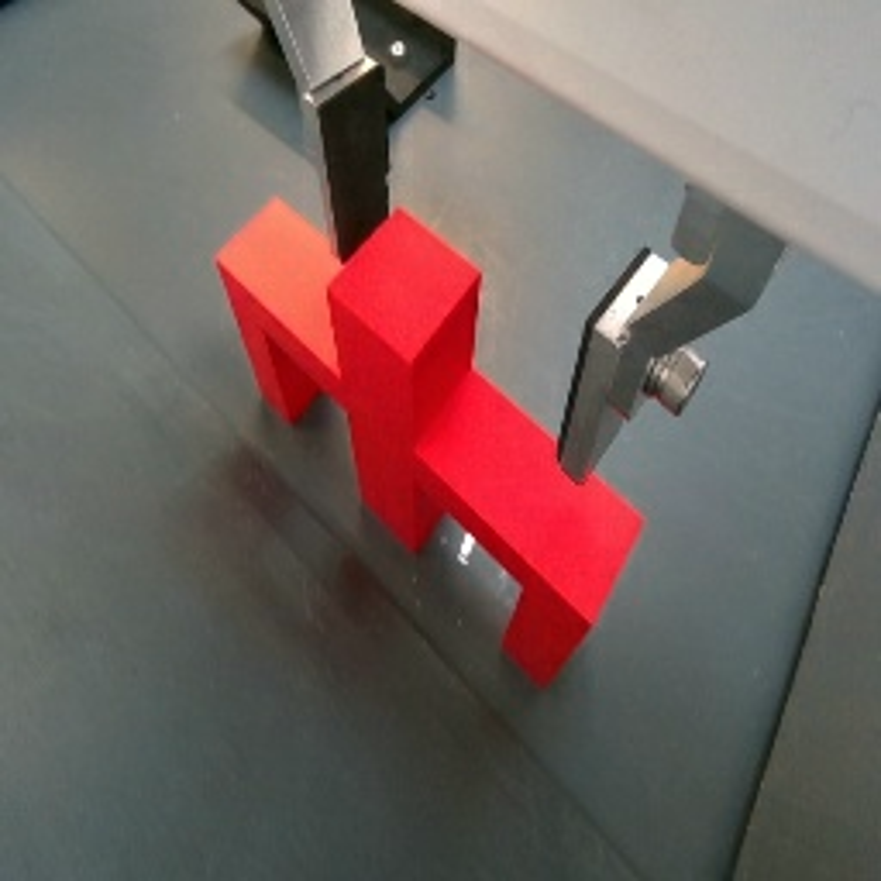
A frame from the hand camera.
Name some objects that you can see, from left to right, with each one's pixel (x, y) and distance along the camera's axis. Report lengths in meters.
- red block: [387, 335]; 0.136 m
- black metal bracket: [411, 53]; 0.338 m

